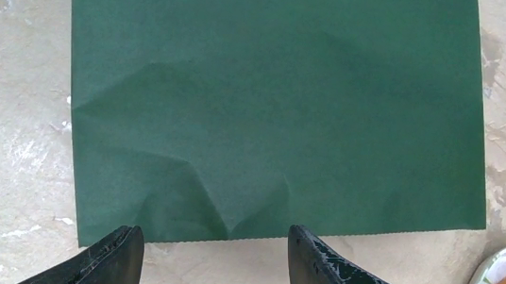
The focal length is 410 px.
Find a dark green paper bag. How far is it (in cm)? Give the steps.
Pixel: (277, 65)
Endpoints: (71, 90), (480, 80)
Span in pixels = sqrt((480 - 71)^2 + (90 - 80)^2) = 409 px
Real span: about 23.0 cm
Depth = focal length * real span / span in pixels = 410 * 23.0 / 409 = 23.1 cm
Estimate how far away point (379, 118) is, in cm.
22.1
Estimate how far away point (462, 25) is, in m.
0.24
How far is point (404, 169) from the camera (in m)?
0.22
